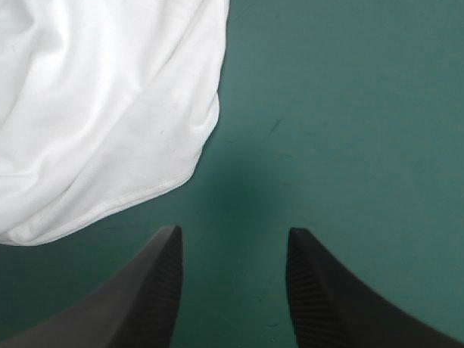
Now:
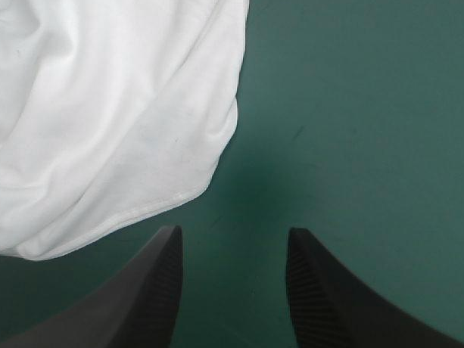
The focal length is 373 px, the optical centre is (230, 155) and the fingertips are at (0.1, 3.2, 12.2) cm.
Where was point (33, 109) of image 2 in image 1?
[26, 101]
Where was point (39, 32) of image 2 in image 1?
[33, 29]
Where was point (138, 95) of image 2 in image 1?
[126, 89]
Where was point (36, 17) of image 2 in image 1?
[30, 15]
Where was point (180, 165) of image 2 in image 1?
[165, 155]
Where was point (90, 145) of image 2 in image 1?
[80, 135]
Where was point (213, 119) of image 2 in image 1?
[197, 112]
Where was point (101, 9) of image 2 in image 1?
[91, 9]
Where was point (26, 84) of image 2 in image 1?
[20, 77]
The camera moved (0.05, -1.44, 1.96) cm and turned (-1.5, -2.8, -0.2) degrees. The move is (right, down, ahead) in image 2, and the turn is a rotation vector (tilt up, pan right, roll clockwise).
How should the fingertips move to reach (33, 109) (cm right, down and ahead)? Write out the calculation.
Same point in image 1: (26, 101)
Lens distortion: small
With the camera's turn undone = (26, 101) rotated by (1.5, 2.8, 0.2) degrees = (49, 92)
Shift in y = 92 - 109 = -17 px
Pixels from centre = 92 - 155 = -63 px
Depth = (focal length * move down - pixels from centre * move ahead) / shift = (373 * (-1.44) - (-63) * 1.96) / (-17) = (-537.12 - (-123.48)) / (-17) = -413.64 / (-17) = 24.3 cm
Right of the camera ~ -12.6 cm
Down from the camera ~ -3.0 cm
From the fingertips = (right, down, depth) - fingertips = (-12.6, -3.0, 24.3) - (0.1, 3.2, 12.2) = (-12.7, -6.2, 12.1) cm
Is that point where the fingertips would close? no
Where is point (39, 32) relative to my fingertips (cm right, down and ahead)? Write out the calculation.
Same point in image 1: (33, 29)
Lens distortion: small
With the camera's turn undone = (33, 29) rotated by (1.5, 2.8, 0.2) degrees = (55, 21)
Shift in x = 55 - 39 = 16 px
Pixels from centre = 55 - 230 = -175 px
Depth = (focal length * move right - pixels from centre * move ahead) / shift = (373 * 0.05 - (-175) * 1.96) / 16 = (18.65 - (-343)) / 16 = 361.65 / 16 = 22.6 cm
Right of the camera ~ -11.4 cm
Down from the camera ~ -7.4 cm
From the fingertips = (right, down, depth) - fingertips = (-11.4, -7.4, 22.6) - (0.1, 3.2, 12.2) = (-11.5, -10.6, 10.4) cm
Is that point where the fingertips would close? no
